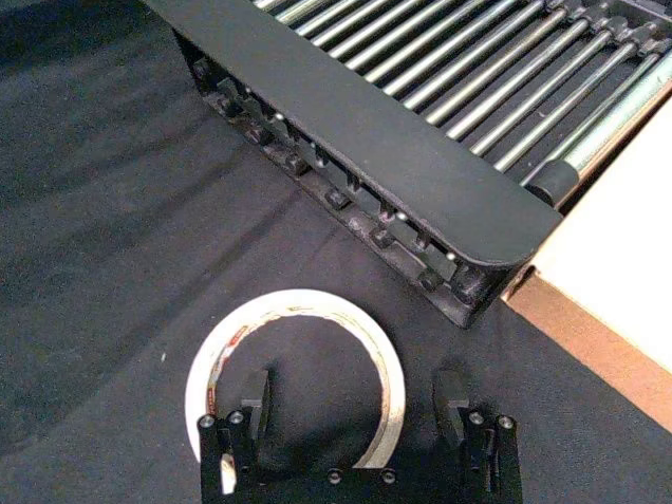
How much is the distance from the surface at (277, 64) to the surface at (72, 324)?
roughly 16.0 centimeters
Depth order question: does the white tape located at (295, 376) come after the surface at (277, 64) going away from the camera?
Yes.
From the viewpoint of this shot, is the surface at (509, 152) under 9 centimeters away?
No.
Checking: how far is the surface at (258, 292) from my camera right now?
Approximately 20.7 centimeters.
